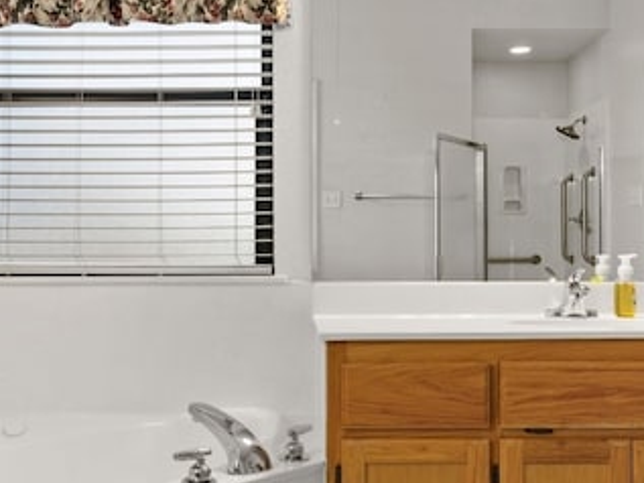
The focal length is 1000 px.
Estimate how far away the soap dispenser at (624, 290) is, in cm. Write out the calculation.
Edges: (624, 254), (625, 318)
Real size ≈ 18.8 cm
Apparent size = √((625 − 624)² + (318 − 254)²) = 64 px
Depth = focal length × real size / apparent size = 1000 × 18.8 / 64 = 293.8 cm
